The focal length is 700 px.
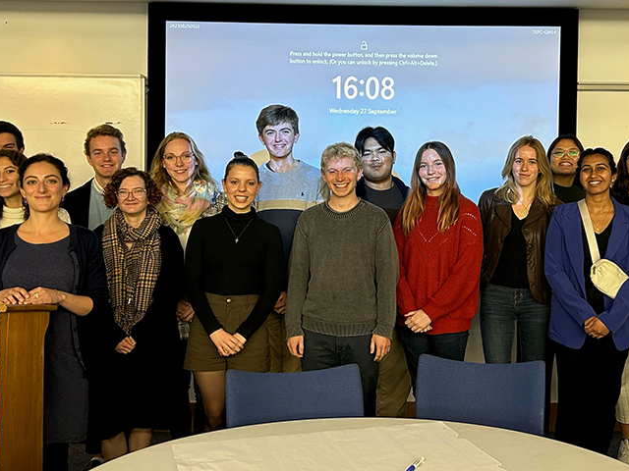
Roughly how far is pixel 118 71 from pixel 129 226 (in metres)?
2.25

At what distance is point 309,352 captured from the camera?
3171 mm

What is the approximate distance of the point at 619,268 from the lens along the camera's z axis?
3191mm

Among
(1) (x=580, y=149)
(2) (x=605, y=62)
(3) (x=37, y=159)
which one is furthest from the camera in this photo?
(2) (x=605, y=62)

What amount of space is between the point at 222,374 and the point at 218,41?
109 inches

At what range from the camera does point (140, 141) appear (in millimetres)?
5118

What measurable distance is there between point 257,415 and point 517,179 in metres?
1.97

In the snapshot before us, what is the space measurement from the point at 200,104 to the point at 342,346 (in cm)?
269

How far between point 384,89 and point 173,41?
5.14 feet

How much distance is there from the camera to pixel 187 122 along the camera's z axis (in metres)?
5.18

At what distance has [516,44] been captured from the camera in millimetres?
5084

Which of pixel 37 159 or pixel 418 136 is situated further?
pixel 418 136

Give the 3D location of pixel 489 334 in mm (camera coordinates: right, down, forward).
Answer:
(914, 515, 3579)

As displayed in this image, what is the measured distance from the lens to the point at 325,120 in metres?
5.13

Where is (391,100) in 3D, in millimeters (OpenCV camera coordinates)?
(573, -1000, 5139)

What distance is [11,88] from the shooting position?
5132mm

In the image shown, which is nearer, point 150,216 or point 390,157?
point 150,216

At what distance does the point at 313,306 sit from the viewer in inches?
124

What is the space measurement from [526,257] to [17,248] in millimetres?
2330

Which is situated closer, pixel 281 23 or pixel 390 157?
pixel 390 157

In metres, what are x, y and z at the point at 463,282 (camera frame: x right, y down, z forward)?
(0.72, 0.23, 3.34)

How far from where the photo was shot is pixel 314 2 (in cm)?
500

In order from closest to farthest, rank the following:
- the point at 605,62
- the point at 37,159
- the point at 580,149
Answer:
the point at 37,159 → the point at 580,149 → the point at 605,62
